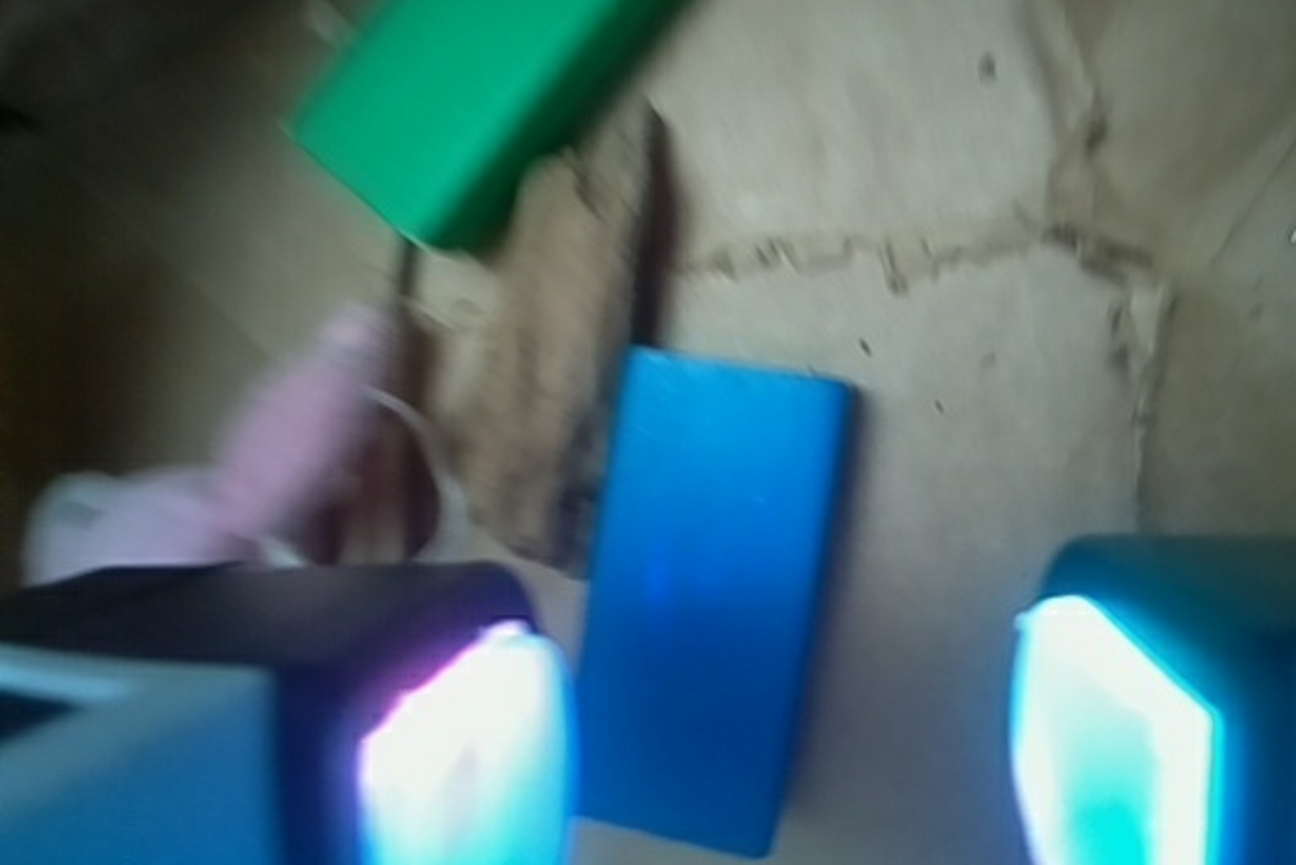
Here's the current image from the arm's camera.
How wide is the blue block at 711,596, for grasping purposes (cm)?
3.0 centimetres
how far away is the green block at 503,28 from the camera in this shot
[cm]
That's 11.3 centimetres.
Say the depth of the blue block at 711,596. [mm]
Maybe 102 millimetres.
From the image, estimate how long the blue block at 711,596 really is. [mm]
Around 61 millimetres long.
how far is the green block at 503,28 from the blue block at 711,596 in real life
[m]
Just about 0.083 metres.
